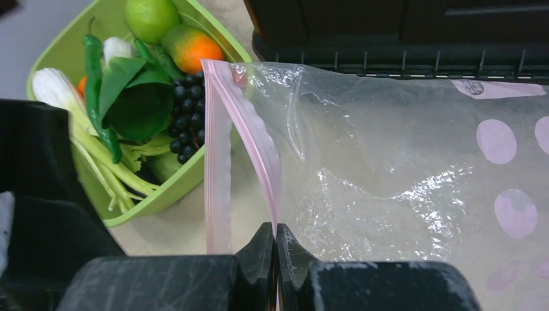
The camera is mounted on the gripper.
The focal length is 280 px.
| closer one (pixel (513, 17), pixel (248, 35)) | pixel (513, 17) |
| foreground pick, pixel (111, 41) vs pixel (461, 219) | pixel (461, 219) |
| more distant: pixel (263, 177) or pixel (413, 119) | pixel (413, 119) |
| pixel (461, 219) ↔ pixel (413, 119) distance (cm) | 11.5 |
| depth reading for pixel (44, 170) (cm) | 15.1 |
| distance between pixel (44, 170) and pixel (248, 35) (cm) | 36.0 |
